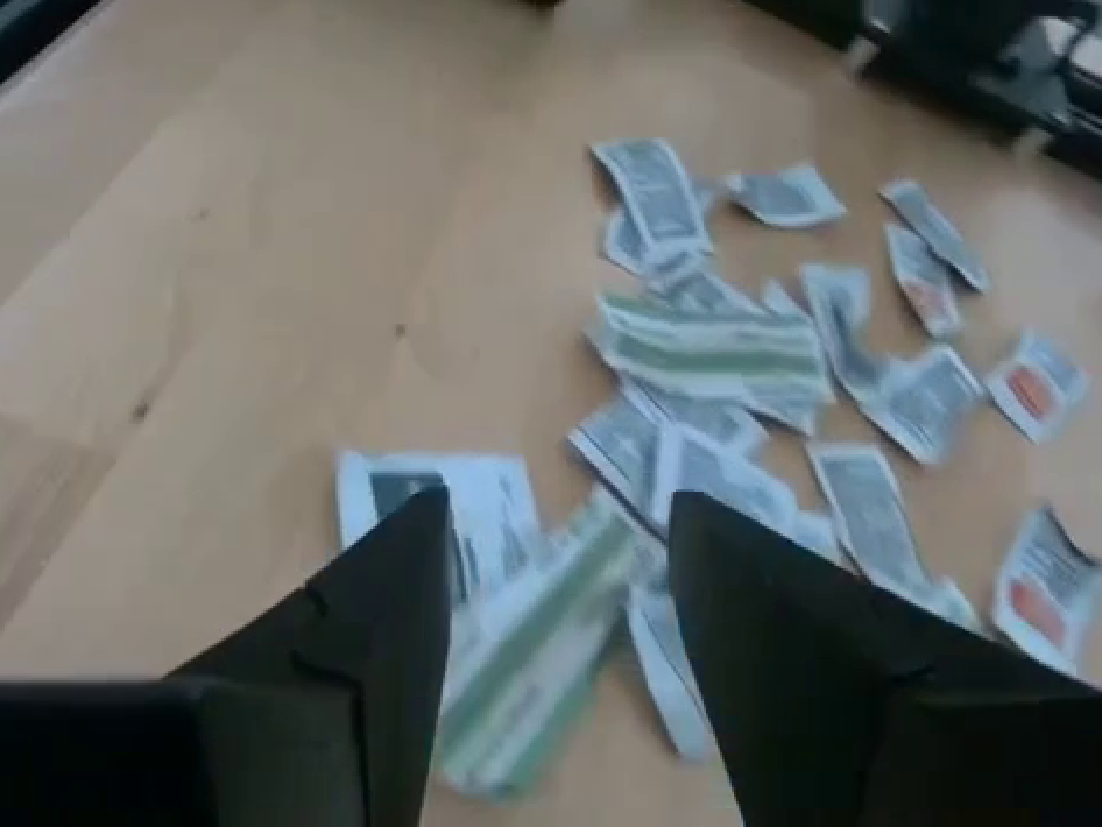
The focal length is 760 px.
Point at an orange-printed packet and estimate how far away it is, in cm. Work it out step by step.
Location: (1035, 383)
Endpoints: (1006, 360), (1067, 414)
Size in pixels = √((1067 - 1006)² + (414 - 360)²) = 81 px
Real size ≈ 3.2 cm
Distance from the camera = focal length × real size / size in pixels = 760 × 3.2 / 81 = 30.0 cm
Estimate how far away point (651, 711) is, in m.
0.190
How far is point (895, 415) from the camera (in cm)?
27.2
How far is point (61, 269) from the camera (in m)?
0.204
